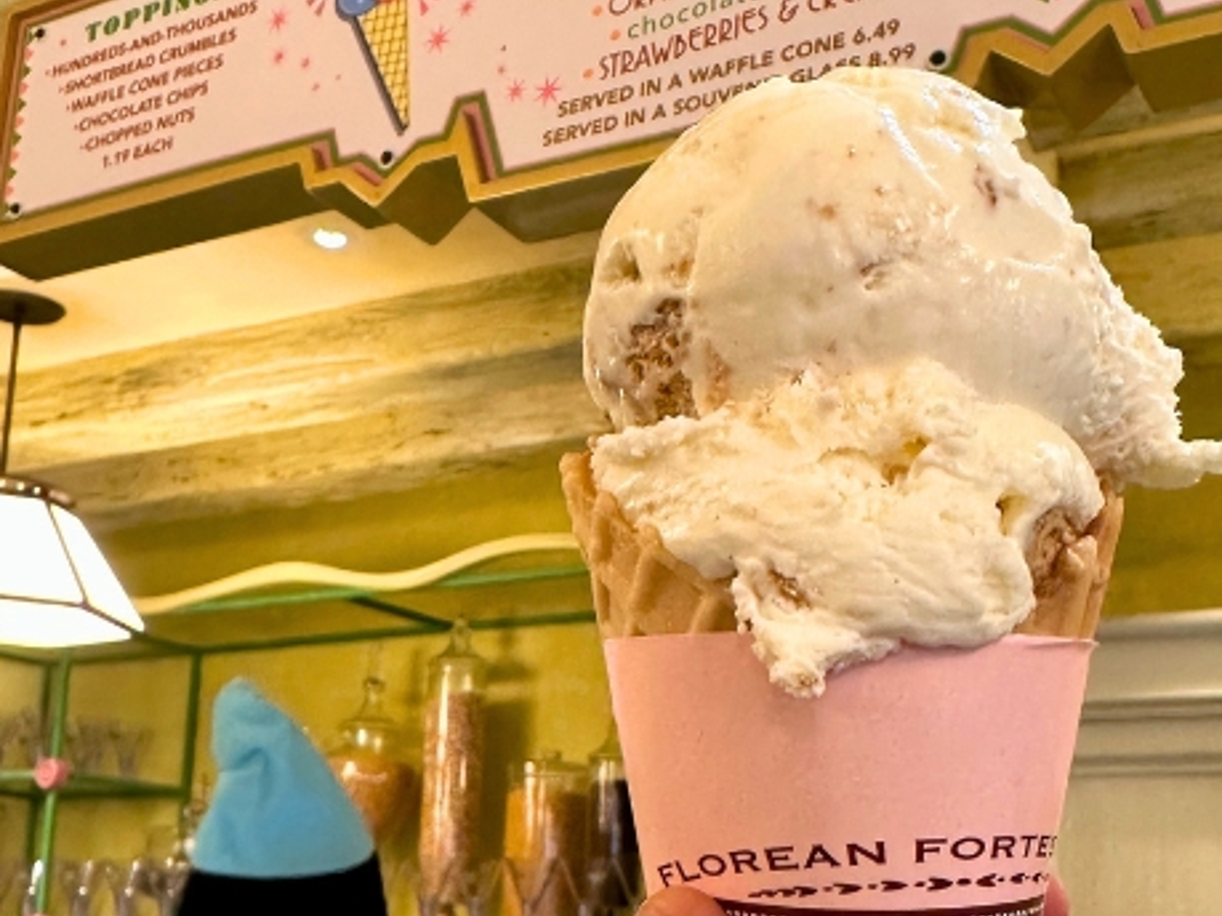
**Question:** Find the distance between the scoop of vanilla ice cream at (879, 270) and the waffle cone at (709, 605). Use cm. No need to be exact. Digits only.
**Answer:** 5

